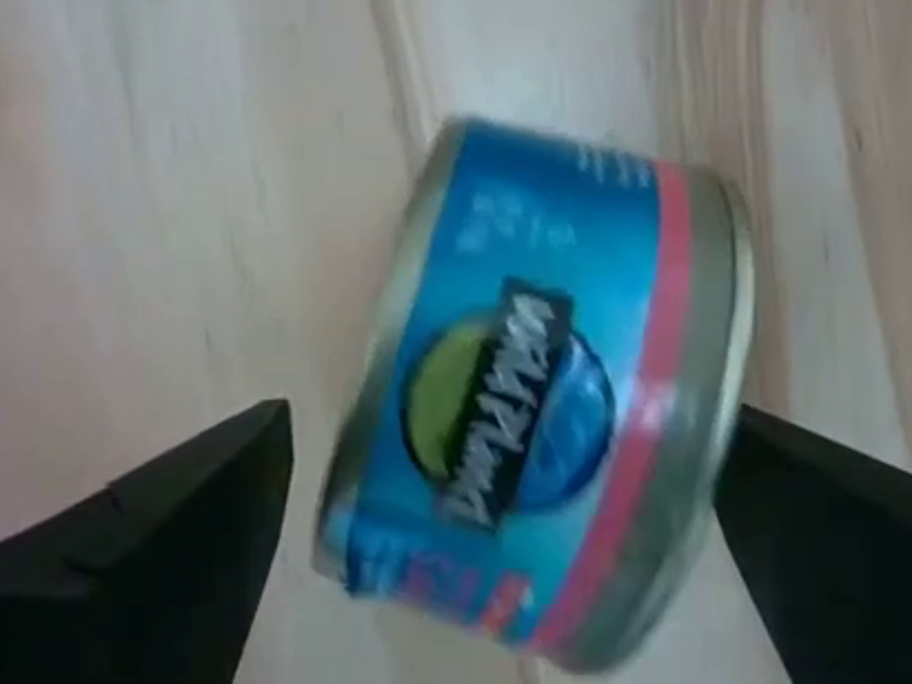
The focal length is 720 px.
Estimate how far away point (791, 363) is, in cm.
16.9
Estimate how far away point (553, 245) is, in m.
0.088
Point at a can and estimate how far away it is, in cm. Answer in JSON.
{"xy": [535, 436], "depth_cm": 8.3}
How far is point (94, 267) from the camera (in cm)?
16.1
